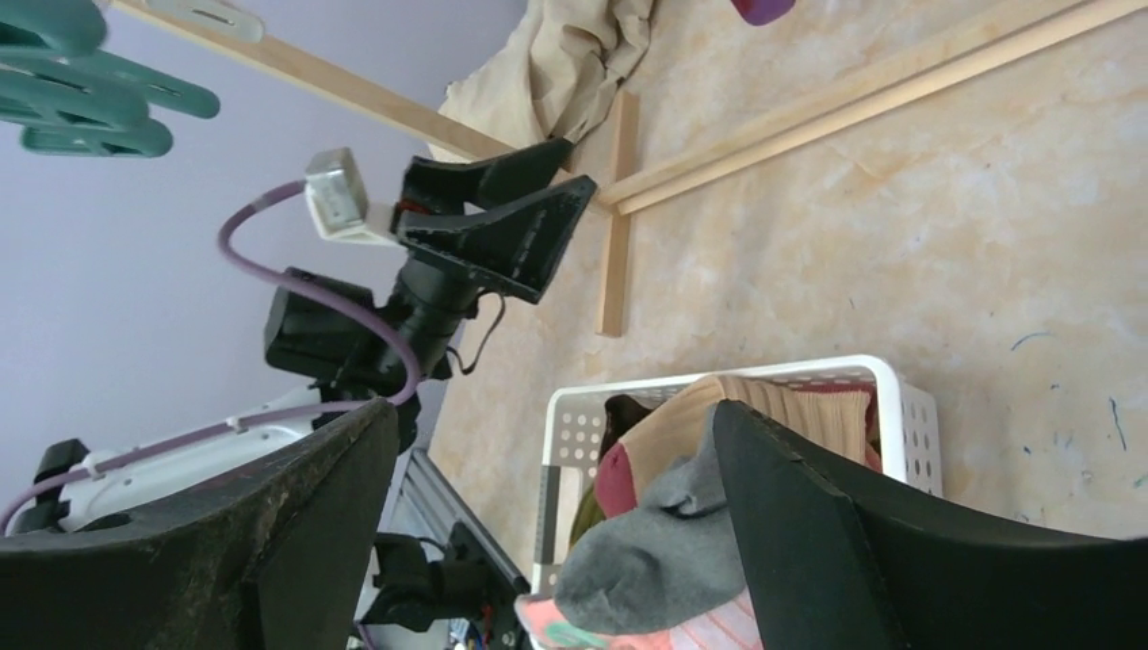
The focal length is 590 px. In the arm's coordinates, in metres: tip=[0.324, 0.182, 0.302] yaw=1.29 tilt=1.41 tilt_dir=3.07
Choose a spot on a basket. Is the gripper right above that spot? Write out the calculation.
Basket: at (906, 405)
Where the gripper would land: (981, 510)
Error right in the image ≈ 0.003 m
Error up in the image ≈ 0.044 m
Image right, in the arm's axes = (cos(yaw), sin(yaw)) = (cos(1.29), sin(1.29)) = (0.277, 0.961)
Image up, in the arm's axes = (-sin(yaw), cos(yaw)) = (-0.961, 0.277)
Move = error right · image right + error up · image up = 0.003 · (0.277, 0.961) + 0.044 · (-0.961, 0.277) = (-0.041, 0.015) m
Target = tip + move = (0.324, 0.182) + (-0.041, 0.015) = (0.283, 0.197) m
Distance to move = √((-0.041)² + 0.015²) = 0.044 m
Lined up (within 0.02 m)? 0.044 ≥ 0.02, so no
